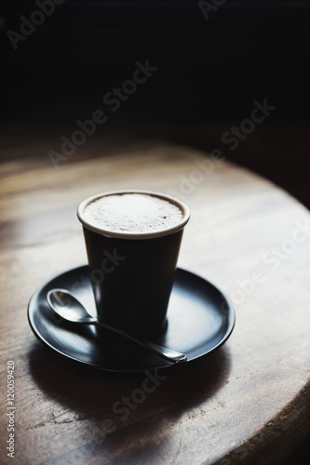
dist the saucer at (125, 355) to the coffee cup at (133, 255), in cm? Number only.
6.9
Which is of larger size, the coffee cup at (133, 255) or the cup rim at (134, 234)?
coffee cup
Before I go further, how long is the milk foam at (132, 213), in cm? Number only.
7.2
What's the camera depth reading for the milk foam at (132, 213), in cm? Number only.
55.2
